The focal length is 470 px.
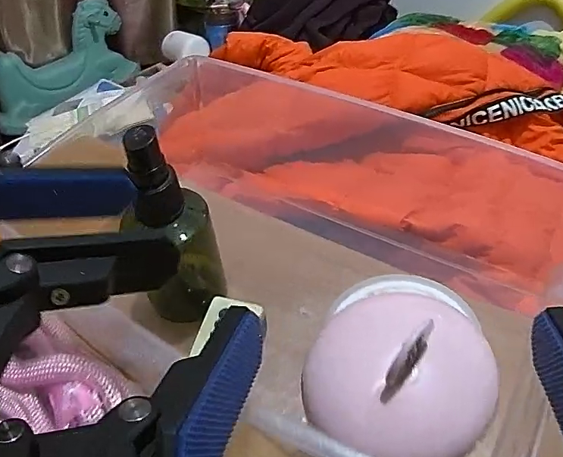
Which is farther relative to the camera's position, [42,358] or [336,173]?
[336,173]

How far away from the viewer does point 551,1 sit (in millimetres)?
1289

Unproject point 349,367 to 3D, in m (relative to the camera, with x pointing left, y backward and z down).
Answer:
(-0.018, -0.128, 0.040)

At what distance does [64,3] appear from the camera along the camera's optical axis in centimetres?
162.0

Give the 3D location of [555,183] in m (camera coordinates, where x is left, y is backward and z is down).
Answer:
(-0.125, -0.189, -0.020)

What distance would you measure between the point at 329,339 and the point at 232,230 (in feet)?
0.477

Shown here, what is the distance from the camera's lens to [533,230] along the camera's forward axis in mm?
212

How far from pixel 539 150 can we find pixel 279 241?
0.223 metres

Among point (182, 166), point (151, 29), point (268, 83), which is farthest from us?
point (151, 29)

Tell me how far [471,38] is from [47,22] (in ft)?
5.362

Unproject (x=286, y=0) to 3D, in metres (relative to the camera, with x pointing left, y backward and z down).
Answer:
(0.007, -0.940, -0.493)

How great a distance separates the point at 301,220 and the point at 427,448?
0.180 meters

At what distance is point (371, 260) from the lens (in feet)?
0.828

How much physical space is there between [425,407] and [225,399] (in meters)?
0.056

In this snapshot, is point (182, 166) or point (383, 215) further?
point (182, 166)

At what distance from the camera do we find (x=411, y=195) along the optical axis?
24.7 centimetres

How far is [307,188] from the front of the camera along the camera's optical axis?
0.288 m

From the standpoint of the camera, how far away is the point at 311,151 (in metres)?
0.265

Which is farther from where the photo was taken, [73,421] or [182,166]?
[182,166]

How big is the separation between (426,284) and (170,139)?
18.2cm

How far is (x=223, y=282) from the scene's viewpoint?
231 millimetres

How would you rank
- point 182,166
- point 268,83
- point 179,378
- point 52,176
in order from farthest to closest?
point 182,166 → point 268,83 → point 52,176 → point 179,378

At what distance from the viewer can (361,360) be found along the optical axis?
0.421 feet
